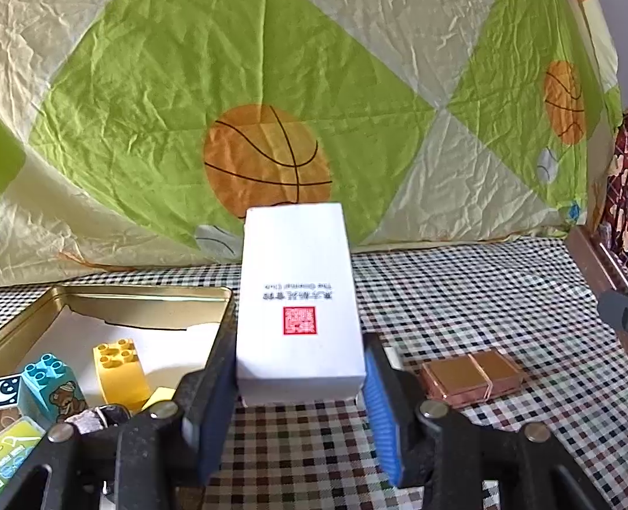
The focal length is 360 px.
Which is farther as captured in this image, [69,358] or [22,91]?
[22,91]

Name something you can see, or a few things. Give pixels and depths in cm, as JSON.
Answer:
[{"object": "flat copper-coloured packet", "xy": [471, 375], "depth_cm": 23.1}, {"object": "blue block", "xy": [48, 387], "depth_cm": 16.8}, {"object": "white box", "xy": [300, 296], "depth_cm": 11.9}, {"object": "yellow block", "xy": [120, 367], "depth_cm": 19.8}]

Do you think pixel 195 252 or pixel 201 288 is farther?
pixel 195 252

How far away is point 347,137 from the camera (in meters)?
0.420

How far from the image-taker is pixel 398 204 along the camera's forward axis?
470 millimetres

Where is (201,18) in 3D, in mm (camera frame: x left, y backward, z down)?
(125, -325, -271)

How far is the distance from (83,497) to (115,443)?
0.017m

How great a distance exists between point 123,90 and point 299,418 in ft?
1.244

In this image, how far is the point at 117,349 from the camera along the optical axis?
8.42 inches

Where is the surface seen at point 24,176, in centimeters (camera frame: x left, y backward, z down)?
(37.7, -34.0, -10.3)

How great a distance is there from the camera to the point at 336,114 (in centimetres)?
40.6

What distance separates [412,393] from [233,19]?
41.4cm

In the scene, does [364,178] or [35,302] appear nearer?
[35,302]

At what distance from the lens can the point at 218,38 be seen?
33.9 centimetres

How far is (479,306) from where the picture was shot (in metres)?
0.360

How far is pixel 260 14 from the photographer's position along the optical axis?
0.341m

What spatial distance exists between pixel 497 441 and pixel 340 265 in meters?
0.080

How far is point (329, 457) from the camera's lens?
0.189 m
